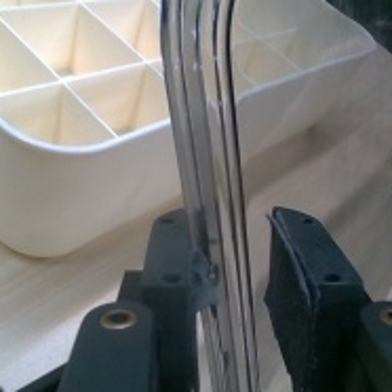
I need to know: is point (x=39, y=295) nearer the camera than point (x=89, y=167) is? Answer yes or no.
no
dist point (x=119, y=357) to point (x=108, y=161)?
about 12.1 cm
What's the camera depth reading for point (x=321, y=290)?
about 7.5 cm
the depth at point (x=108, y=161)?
about 17.6 cm
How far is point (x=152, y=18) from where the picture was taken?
about 32.3 cm
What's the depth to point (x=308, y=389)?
about 7.9 cm
